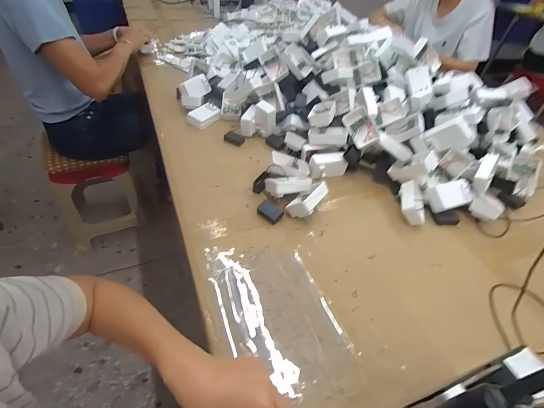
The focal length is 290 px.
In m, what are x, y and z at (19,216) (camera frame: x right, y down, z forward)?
(-1.244, 0.062, 1.431)

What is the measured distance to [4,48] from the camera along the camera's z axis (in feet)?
2.71

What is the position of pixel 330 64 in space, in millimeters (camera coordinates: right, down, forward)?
(171, -405, 844)

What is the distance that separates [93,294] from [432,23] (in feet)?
5.76

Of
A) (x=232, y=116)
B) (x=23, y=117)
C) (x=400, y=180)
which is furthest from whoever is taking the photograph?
(x=23, y=117)

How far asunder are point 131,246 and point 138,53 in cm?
83.5

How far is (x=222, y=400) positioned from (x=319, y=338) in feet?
0.60

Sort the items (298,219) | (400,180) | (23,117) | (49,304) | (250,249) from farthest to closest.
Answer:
(23,117)
(400,180)
(298,219)
(250,249)
(49,304)

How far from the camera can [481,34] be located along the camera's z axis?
131.9 centimetres

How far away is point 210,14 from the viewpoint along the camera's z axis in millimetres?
1607

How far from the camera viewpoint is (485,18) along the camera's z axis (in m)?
1.31

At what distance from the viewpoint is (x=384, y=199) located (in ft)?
2.14

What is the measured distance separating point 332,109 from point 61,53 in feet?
2.42

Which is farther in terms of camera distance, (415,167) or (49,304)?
(415,167)

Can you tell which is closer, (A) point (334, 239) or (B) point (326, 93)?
(A) point (334, 239)

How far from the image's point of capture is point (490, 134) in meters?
0.78

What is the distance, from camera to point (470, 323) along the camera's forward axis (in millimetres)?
461

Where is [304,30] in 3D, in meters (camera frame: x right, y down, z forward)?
(0.100, -0.531, 0.887)

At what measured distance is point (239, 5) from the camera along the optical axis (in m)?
1.71

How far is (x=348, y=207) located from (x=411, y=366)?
0.31 m

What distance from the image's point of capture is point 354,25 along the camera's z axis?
3.040 ft

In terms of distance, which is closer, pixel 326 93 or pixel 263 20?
pixel 326 93

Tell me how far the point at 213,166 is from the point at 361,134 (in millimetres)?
350
